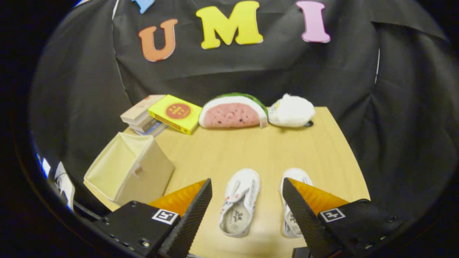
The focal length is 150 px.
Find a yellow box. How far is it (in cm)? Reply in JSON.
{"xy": [177, 113], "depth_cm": 64.8}
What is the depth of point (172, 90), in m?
0.89
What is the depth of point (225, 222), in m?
0.25
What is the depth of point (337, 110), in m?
0.88
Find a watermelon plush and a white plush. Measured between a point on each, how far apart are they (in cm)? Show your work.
Watermelon plush: at (232, 112), depth ≈ 59.7 cm
White plush: at (291, 111), depth ≈ 56.2 cm
Offset in the image plane ≈ 23.1 cm
Depth offset = 59.7 − 56.2 = 3.5 cm
Total distance = √(offset in the image plane² + depth offset²) = √(23.1² + 3.5²) = 23.4 cm
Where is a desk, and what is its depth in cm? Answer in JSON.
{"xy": [227, 149], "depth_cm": 52.4}
